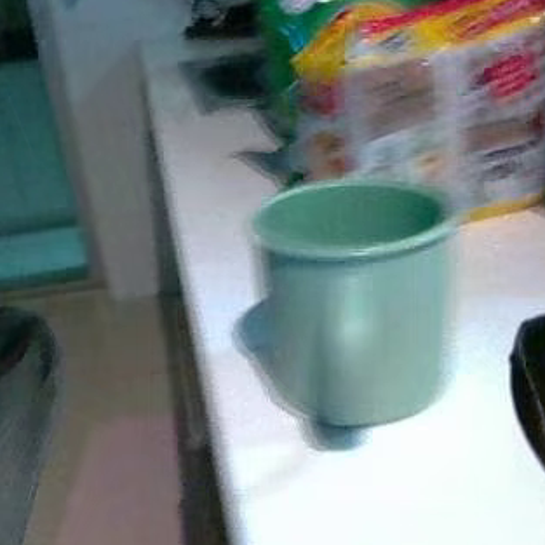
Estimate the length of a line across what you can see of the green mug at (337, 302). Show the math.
Physical span: about 6.8 cm
Edges: (267, 302), (448, 302)
Span in the image = 448 - 267 = 181 px
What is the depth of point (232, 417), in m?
0.29
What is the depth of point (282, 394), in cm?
29.7
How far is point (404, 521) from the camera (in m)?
0.23
